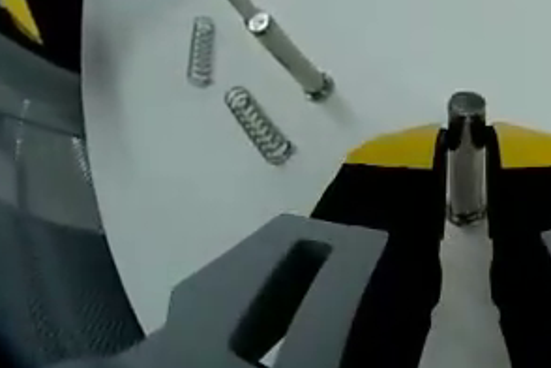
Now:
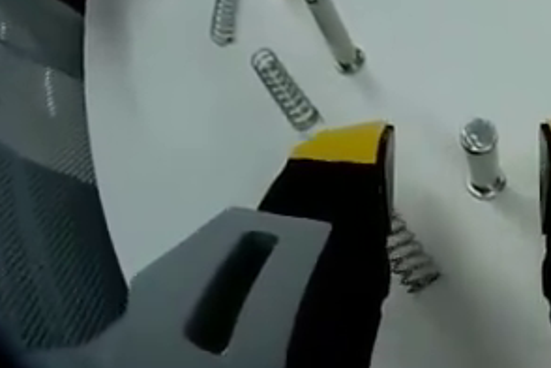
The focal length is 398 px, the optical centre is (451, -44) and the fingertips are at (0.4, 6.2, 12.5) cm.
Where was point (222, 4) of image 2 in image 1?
[197, 47]
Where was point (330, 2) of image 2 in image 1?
[280, 32]
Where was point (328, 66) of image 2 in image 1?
[298, 96]
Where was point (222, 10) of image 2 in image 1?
[198, 52]
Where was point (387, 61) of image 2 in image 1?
[355, 82]
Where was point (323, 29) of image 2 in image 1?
[283, 61]
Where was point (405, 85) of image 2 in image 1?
[375, 104]
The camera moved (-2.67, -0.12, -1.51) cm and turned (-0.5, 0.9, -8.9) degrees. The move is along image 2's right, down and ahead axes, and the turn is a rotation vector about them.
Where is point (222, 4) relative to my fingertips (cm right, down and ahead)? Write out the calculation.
In image 1: (197, 47)
Lens distortion: too large to triangulate
Estimated depth ≈ 23.8 cm
Right of the camera ≈ -15.6 cm
Down from the camera ≈ 3.3 cm
From the fingertips = (right, down, depth) − fingertips = (-15.6, 3.3, 23.8) − (0.4, 6.2, 12.5) = (-16.0, -2.9, 11.3) cm
Between the fingers? no
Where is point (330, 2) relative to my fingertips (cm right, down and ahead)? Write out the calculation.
In image 1: (280, 32)
Lens distortion: too large to triangulate
Estimated depth ≈ 17.5 cm
Right of the camera ≈ -5.5 cm
Down from the camera ≈ 2.1 cm
From the fingertips = (right, down, depth) − fingertips = (-5.5, 2.1, 17.5) − (0.4, 6.2, 12.5) = (-5.9, -4.1, 5.0) cm
Between the fingers? no
